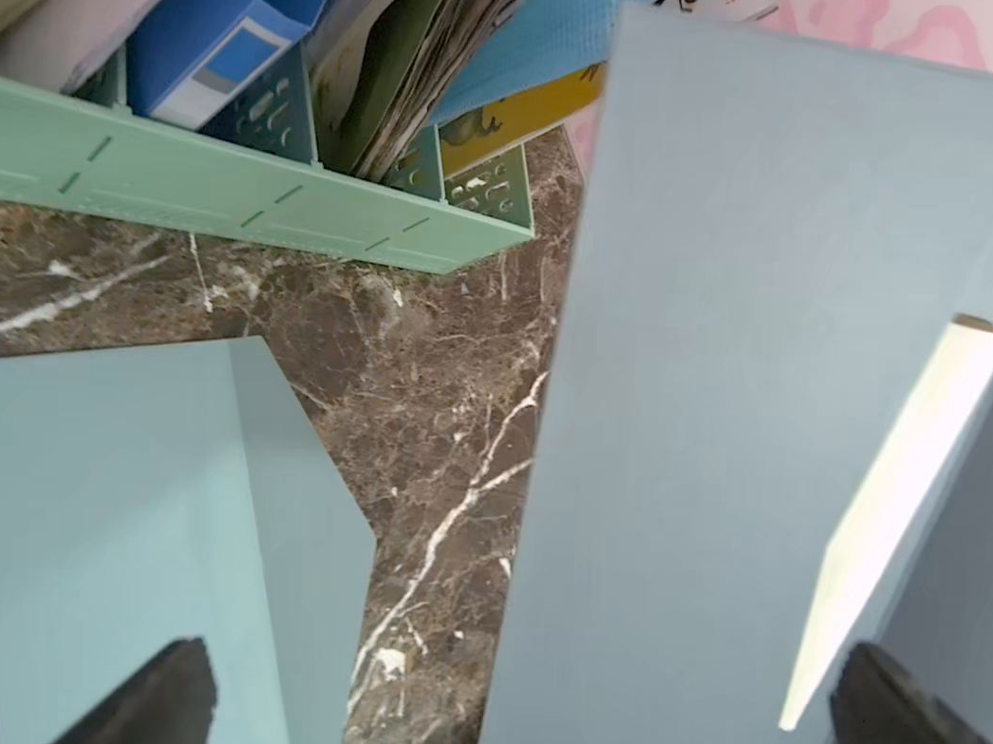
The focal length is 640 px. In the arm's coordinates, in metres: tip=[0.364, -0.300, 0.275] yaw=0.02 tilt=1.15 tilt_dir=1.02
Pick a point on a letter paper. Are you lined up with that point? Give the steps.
Letter paper: at (884, 508)
Going straight down, the gripper lands at: (20, 638)
Error right in the picture ~ 0.091 m
Error up in the picture ~ 0.028 m
Picture right, in the arm's axes = (cos(yaw), sin(yaw)) = (cos(0.02), sin(0.02)) = (1.000, 0.020)
Picture up, in the arm's axes = (-sin(yaw), cos(yaw)) = (-0.020, 1.000)
Move = error right * picture right + error up * picture up = 0.091 * (1.000, 0.020) + 0.028 * (-0.020, 1.000) = (0.090, 0.030) m
New position = tip + move = (0.364, -0.300) + (0.090, 0.030) = (0.454, -0.270) m
Length of the move = sqrt(0.090**2 + 0.030**2) = 0.095 m
Lined up (within 0.02 m)? 0.095 >= 0.02, so no
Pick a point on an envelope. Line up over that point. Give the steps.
Envelope: at (746, 380)
Going straight down, the gripper lands at: (20, 638)
Error right in the picture ~ 0.047 m
Error up in the picture ~ 0.050 m
Picture right, in the arm's axes = (cos(yaw), sin(yaw)) = (cos(0.02), sin(0.02)) = (1.000, 0.020)
Picture up, in the arm's axes = (-sin(yaw), cos(yaw)) = (-0.020, 1.000)
Move = error right * picture right + error up * picture up = 0.047 * (1.000, 0.020) + 0.050 * (-0.020, 1.000) = (0.046, 0.051) m
New position = tip + move = (0.364, -0.300) + (0.046, 0.051) = (0.410, -0.249) m
Length of the move = sqrt(0.046**2 + 0.051**2) = 0.069 m
Already lined up (within 0.02 m)? 0.069 >= 0.02, so no
